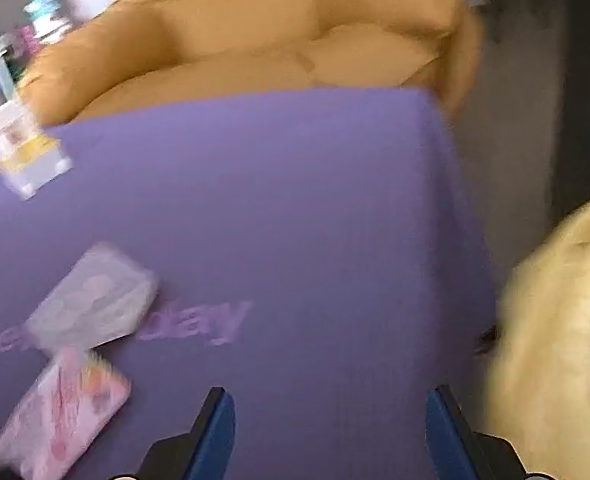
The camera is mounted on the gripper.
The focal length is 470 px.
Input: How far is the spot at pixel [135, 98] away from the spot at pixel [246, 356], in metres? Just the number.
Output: 0.591
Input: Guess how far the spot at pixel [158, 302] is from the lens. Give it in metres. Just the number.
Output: 0.255
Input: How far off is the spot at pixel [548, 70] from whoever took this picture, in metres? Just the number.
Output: 1.770
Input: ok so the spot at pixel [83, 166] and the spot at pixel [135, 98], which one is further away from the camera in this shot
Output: spot at pixel [135, 98]
